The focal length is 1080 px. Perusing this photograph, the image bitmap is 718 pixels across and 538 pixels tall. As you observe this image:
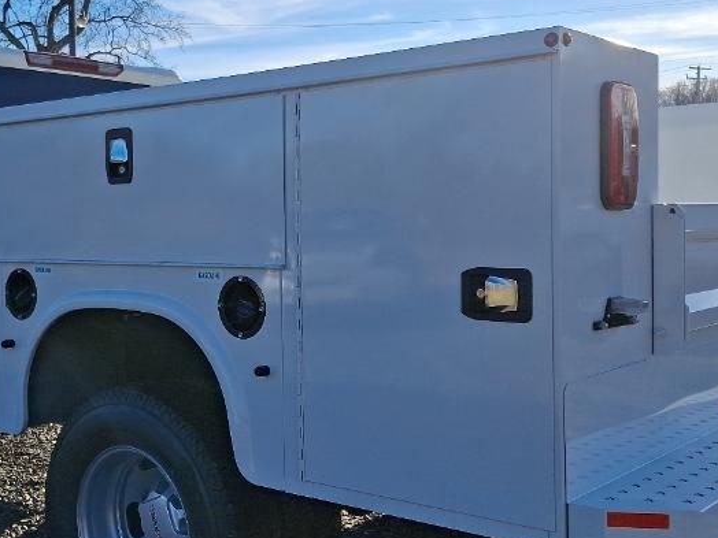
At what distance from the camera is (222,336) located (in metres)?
3.14

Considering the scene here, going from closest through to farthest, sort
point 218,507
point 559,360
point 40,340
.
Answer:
point 559,360, point 218,507, point 40,340

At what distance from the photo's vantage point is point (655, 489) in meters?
2.74

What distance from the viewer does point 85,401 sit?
3.64 metres

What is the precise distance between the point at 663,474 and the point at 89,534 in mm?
1846

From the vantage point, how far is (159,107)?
3262 mm

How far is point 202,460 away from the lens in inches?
124

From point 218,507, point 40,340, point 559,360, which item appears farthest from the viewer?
point 40,340

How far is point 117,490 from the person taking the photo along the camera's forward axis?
11.8 ft

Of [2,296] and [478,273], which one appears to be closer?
[478,273]

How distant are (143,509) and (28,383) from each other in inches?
25.6

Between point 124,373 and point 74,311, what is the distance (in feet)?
0.94

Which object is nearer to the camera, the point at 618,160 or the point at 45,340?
the point at 618,160

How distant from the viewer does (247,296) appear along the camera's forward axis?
10.2 ft

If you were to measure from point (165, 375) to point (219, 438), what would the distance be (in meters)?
0.35

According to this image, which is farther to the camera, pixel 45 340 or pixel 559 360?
pixel 45 340

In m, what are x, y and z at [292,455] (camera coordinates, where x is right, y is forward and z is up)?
(-0.19, 3.00, -0.52)

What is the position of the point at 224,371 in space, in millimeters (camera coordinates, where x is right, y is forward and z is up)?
(-396, 3149, -301)

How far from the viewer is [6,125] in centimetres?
374

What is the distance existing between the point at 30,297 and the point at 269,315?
1.14 meters

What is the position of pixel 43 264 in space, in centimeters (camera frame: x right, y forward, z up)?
(-109, 365, 1)

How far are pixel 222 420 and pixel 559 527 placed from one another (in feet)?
3.71

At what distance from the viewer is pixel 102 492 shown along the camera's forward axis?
358 centimetres
